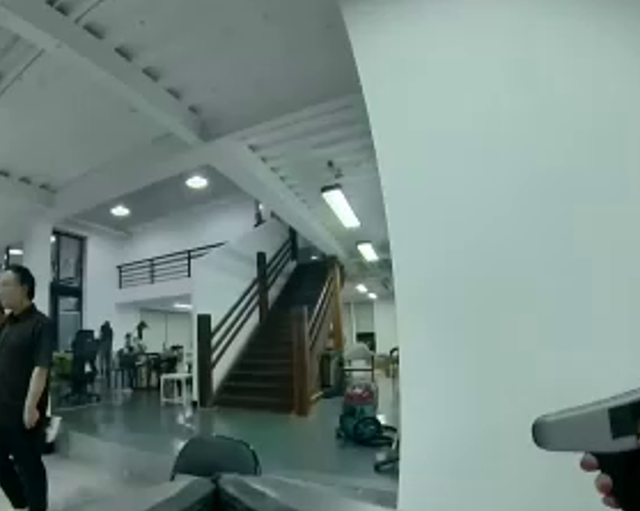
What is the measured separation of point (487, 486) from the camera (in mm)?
841

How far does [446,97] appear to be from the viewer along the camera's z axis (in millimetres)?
1103

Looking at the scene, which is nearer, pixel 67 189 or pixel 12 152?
pixel 12 152

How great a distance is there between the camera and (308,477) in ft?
6.515

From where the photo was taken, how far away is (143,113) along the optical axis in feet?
7.705

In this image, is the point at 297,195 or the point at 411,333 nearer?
the point at 411,333

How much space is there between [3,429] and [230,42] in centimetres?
262.2

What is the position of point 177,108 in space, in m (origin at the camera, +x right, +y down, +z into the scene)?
(-0.941, -1.074, 2.263)

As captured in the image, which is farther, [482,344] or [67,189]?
[67,189]

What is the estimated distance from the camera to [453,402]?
0.923m

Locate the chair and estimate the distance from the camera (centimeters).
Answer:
[214, 457], 121.1 centimeters

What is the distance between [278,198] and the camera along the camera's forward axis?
12.169ft

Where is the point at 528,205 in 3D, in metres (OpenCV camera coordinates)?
(0.586, -0.149, 0.976)

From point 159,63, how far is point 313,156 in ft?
5.795

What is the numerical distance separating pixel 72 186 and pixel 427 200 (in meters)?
3.444

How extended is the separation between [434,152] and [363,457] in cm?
224.6

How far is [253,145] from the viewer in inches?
120.56

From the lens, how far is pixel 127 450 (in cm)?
231.9
